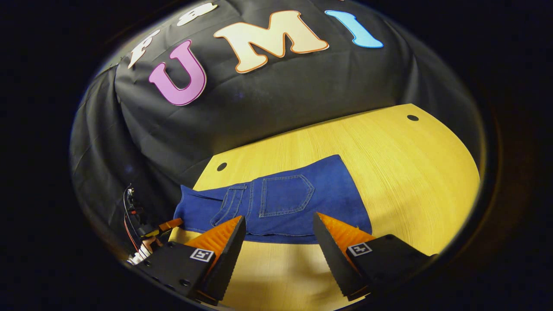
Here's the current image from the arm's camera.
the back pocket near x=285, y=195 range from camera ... 30.7 cm
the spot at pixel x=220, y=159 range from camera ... 69.2 cm
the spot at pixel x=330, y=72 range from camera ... 39.8 cm
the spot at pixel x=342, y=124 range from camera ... 49.7 cm
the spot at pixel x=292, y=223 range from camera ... 24.6 cm
